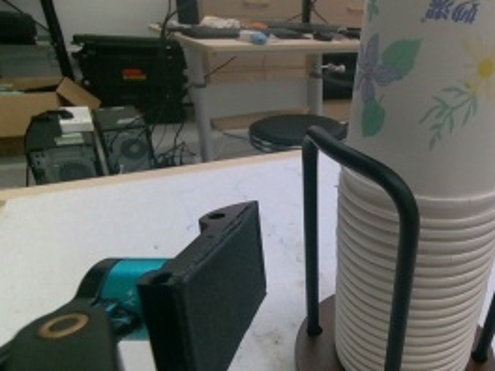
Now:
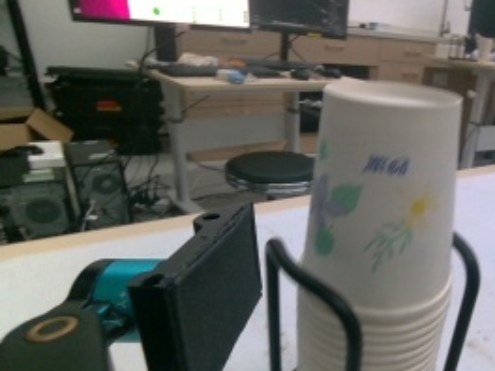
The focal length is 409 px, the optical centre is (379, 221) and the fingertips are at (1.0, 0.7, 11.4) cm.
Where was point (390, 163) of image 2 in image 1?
[456, 8]
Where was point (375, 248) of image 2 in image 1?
[434, 118]
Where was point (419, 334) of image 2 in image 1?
[478, 231]
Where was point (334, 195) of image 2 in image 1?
[386, 58]
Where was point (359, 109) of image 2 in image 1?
out of view
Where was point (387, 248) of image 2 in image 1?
[447, 118]
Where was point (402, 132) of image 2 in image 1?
out of view
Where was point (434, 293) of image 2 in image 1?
out of view
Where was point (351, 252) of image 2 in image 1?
[405, 125]
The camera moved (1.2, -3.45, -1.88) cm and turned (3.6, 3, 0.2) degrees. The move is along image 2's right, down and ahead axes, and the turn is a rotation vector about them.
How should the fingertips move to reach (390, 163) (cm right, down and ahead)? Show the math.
Same point in image 1: (456, 8)
Lens distortion: small
With the camera's turn undone = (456, 8) rotated by (-3.6, -3, -0.2) degrees = (431, 41)
Disparity in y = 41 - 163 = -122 px
Pixels from centre = 41 - 221 = -180 px
Depth = (focal length * move down - pixels from centre * move ahead) / disparity = (409 * (-3.45) - (-180) * (-1.88)) / (-122) = (-1411.05 - 338.4) / (-122) = -1749.45 / (-122) = 14.3 cm
Right of the camera = (x - centre x) * depth / focal length = (390 - 379) * 14.3 / 409 = 0.4 cm
Down from the camera = (y - centre y) * depth / focal length = (163 - 221) * 14.3 / 409 = -2.0 cm
From the fingertips = (right, down, depth) - fingertips = (0.4, -2.0, 14.3) - (1.0, 0.7, 11.4) = (-0.6, -2.7, 2.9) cm
Between the fingers? no
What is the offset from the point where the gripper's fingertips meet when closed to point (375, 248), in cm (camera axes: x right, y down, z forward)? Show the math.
Same point in image 1: (434, 118)
Lens distortion: small
With the camera's turn undone = (434, 118) rotated by (-3.6, -3, -0.2) degrees = (411, 145)
Disparity in y = 145 - 248 = -103 px
Pixels from centre = 145 - 221 = -76 px
Depth = (focal length * move down - pixels from centre * move ahead) / disparity = (409 * (-3.45) - (-76) * (-1.88)) / (-103) = (-1411.05 - 142.88) / (-103) = -1553.93 / (-103) = 15.1 cm
Right of the camera = (x - centre x) * depth / focal length = (375 - 379) * 15.1 / 409 = -0.1 cm
Down from the camera = (y - centre y) * depth / focal length = (248 - 221) * 15.1 / 409 = 1.0 cm
From the fingertips = (right, down, depth) - fingertips = (-0.1, 1.0, 15.1) - (1.0, 0.7, 11.4) = (-1.1, 0.3, 3.7) cm
Between the fingers? no
